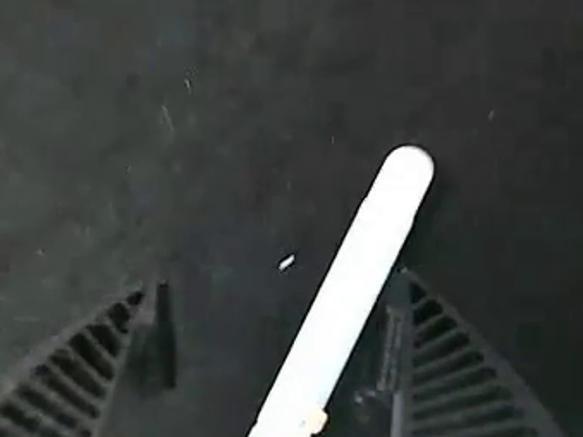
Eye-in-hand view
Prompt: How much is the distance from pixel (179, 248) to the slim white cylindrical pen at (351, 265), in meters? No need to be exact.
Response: 0.04 meters

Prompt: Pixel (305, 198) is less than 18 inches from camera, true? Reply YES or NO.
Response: YES

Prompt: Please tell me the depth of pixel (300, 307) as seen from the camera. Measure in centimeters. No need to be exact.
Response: 19 centimeters

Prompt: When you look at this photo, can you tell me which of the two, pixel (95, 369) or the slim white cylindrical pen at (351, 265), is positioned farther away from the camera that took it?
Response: the slim white cylindrical pen at (351, 265)

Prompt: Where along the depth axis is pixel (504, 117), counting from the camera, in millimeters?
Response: 194 millimeters

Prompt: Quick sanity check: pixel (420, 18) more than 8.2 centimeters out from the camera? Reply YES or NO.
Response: YES

